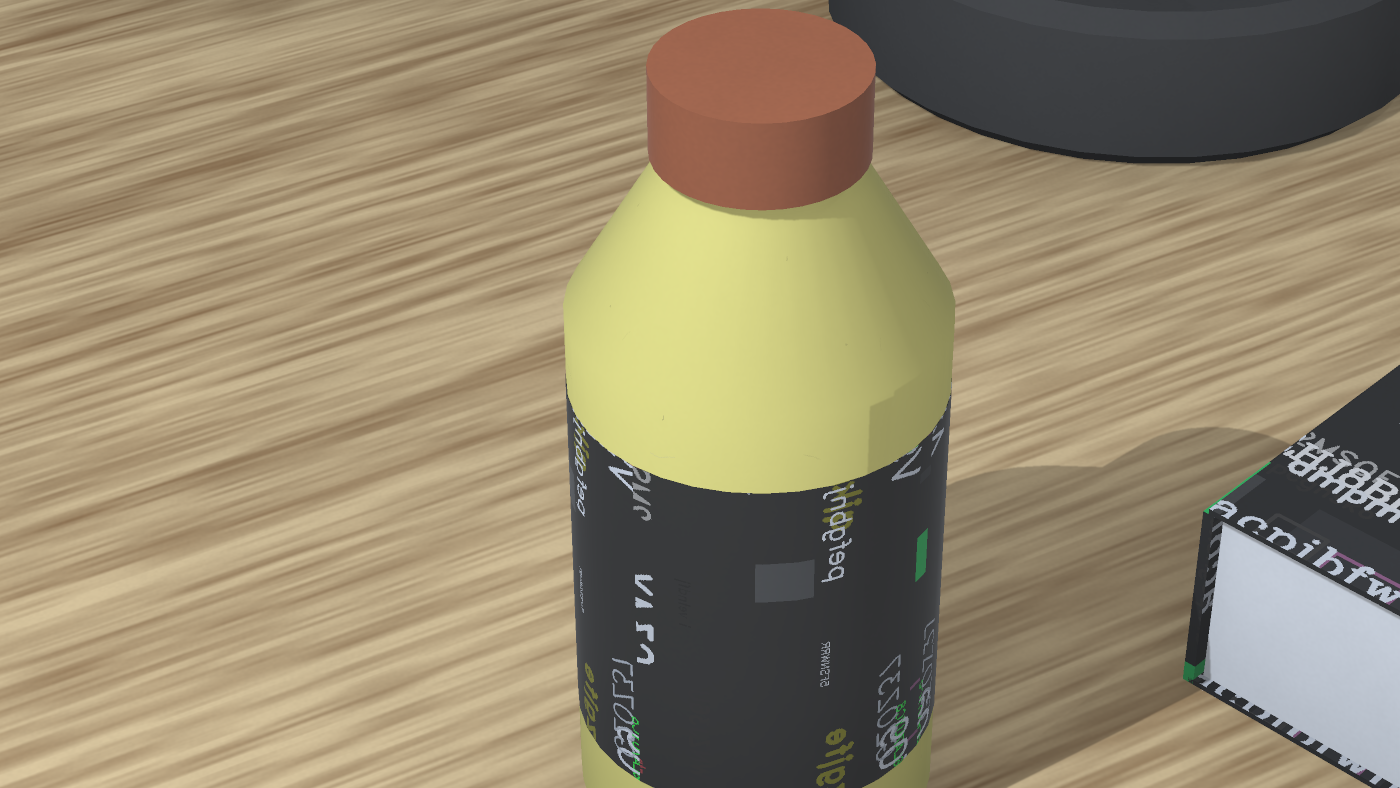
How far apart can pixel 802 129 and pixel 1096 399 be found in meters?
0.17

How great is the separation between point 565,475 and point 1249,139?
0.550 ft

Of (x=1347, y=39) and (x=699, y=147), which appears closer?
(x=699, y=147)

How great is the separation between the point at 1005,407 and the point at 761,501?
0.15 metres

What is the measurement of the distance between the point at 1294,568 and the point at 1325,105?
6.90 inches

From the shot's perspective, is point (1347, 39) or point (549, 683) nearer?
point (549, 683)

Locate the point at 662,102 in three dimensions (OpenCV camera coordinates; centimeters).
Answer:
(-0.5, -3.7, 37.6)

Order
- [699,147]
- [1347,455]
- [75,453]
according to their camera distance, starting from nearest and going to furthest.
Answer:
[699,147], [1347,455], [75,453]

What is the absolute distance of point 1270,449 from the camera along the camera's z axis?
51.7 cm

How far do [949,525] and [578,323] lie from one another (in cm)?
12.4

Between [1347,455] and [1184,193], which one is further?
[1184,193]

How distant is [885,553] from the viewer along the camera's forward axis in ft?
1.32

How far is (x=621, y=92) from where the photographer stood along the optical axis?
61.8 centimetres

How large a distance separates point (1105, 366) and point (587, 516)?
0.16 metres

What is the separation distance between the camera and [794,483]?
389 millimetres

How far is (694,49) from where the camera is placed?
0.39m

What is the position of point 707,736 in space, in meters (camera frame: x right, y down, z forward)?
(0.001, 0.049, 0.417)

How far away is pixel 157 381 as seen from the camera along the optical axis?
53.5 centimetres

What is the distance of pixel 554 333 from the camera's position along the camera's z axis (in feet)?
1.79

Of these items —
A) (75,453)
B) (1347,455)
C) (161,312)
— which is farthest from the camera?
(161,312)

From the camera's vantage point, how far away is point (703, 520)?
393 millimetres

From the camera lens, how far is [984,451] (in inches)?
20.36

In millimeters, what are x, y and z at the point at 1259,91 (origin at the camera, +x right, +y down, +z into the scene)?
(111, -60, 582)
